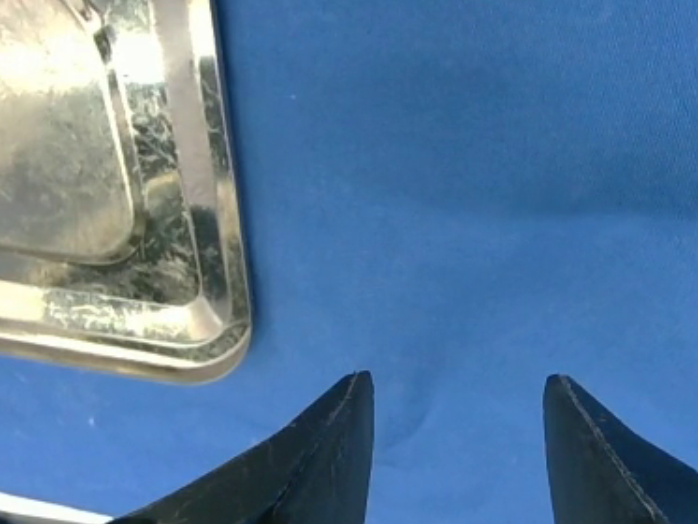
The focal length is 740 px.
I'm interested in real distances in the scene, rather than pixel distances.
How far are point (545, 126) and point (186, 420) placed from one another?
170 millimetres

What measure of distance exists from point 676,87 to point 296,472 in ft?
0.415

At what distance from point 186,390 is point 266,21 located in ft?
0.444

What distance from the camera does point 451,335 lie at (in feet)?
0.720

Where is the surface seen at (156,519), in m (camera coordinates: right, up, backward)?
(-0.020, -0.027, -0.079)

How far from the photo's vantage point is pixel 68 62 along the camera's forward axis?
21.3 centimetres

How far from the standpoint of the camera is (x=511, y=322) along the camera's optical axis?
21.0 centimetres

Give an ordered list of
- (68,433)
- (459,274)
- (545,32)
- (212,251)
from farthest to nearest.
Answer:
1. (68,433)
2. (212,251)
3. (459,274)
4. (545,32)

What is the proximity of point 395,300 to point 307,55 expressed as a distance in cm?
7.3

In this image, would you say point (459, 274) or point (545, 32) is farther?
point (459, 274)

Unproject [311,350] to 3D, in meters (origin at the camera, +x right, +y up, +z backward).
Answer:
(-0.011, -0.029, -0.239)

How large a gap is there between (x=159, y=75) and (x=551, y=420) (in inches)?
5.38

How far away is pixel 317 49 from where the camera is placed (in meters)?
0.187

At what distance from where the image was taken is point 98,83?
21.3 centimetres

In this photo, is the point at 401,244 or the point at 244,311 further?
the point at 244,311

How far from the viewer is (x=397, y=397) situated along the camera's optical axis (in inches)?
9.42

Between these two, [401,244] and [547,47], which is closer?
[547,47]

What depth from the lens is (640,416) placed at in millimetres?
214

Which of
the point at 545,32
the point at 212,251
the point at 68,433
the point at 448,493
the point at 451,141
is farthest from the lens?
the point at 68,433

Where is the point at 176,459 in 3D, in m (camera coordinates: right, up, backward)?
(-0.065, -0.075, -0.289)

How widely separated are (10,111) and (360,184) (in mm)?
104

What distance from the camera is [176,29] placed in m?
0.195

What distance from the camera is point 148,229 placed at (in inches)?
9.26
